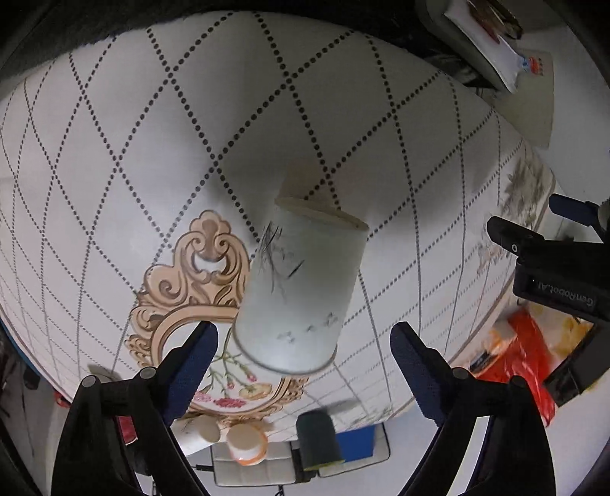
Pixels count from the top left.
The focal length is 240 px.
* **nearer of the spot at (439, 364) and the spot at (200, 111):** spot at (439, 364)
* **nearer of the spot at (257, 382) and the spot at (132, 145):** spot at (132, 145)
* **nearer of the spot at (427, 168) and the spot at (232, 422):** spot at (427, 168)
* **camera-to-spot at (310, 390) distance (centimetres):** 29.5
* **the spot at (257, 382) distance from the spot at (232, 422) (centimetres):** 17.9
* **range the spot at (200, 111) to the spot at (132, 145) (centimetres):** 4.8
